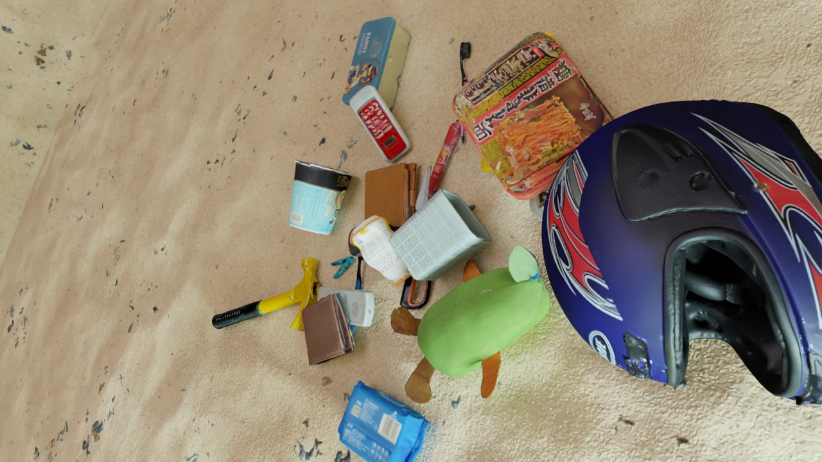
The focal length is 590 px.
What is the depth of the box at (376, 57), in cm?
109.6
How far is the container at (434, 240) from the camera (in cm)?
85.4
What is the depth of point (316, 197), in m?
1.023
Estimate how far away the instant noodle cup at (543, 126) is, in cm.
79.8
